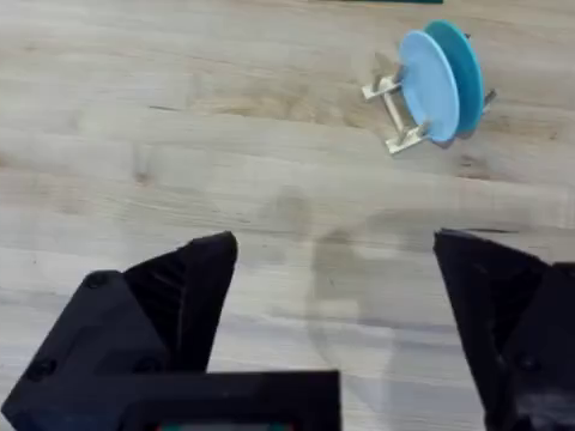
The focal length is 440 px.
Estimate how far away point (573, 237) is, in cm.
49.9
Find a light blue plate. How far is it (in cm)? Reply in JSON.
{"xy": [429, 89], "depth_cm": 44.3}
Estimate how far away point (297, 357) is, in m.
0.49
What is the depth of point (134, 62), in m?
0.52
